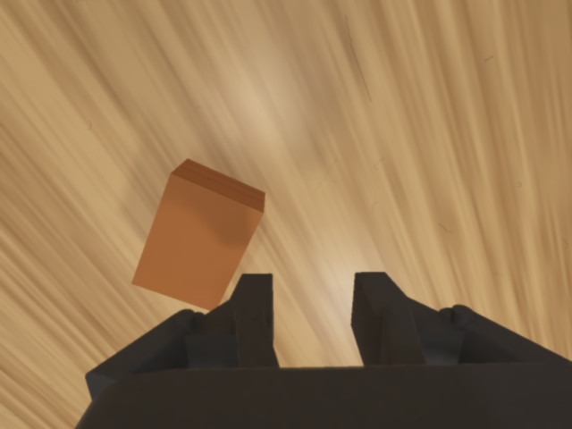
Input: How much larger is the depth of the spot at pixel (x=45, y=416) than that of the block at (x=198, y=235) (centimetres)? Leave out the unit.
Output: 6.5
Input: From the camera's point of view, is the spot at pixel (x=357, y=51) more than 20 cm away? Yes or no?
Output: no
Input: If I drew a straight line from the block at (x=198, y=235) to the spot at pixel (x=42, y=67), how long would it be (centimetres)? Leave out the unit.
Output: 8.1
Input: Judging from the image, how far is the spot at pixel (x=510, y=253) from the spot at pixel (x=113, y=281) (centimetres)? Leave out the unit.
Output: 18.7
Input: Which of these two is further from the camera: the spot at pixel (x=510, y=253), the spot at pixel (x=478, y=46)?
Output: spot at pixel (x=510, y=253)
